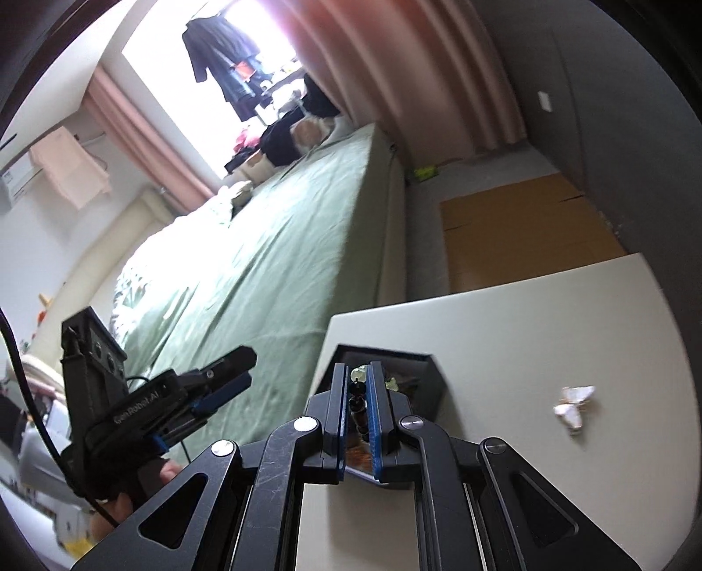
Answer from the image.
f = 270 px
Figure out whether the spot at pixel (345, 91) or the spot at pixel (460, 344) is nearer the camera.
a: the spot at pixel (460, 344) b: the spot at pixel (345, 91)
a: the spot at pixel (460, 344)
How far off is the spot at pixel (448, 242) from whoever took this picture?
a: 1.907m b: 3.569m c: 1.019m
c: 1.019m
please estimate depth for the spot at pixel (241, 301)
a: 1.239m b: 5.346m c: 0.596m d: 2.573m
c: 0.596m
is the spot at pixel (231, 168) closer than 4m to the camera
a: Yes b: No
a: Yes
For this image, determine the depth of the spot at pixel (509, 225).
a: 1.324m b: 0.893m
b: 0.893m
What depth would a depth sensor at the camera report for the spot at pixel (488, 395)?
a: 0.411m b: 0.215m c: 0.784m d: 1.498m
b: 0.215m
